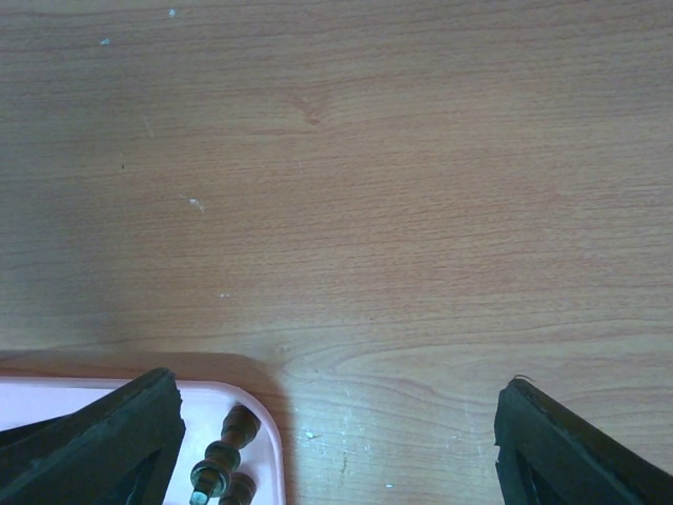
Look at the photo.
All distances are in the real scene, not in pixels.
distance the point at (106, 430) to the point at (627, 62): 210mm
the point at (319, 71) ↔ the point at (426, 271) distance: 101mm
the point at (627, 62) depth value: 163mm
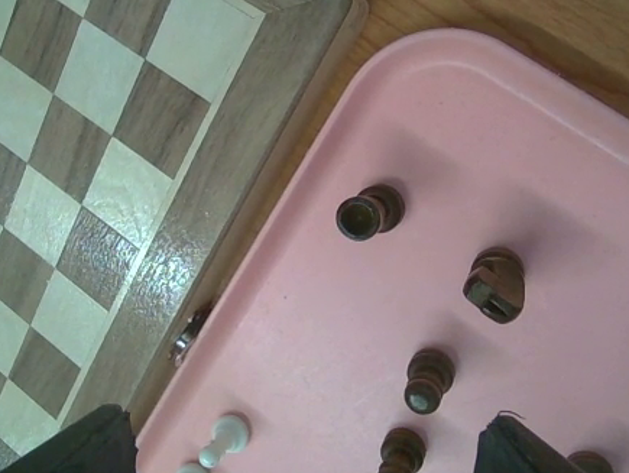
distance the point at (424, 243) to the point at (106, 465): 138mm
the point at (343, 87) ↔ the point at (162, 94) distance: 63mm
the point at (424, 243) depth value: 195mm
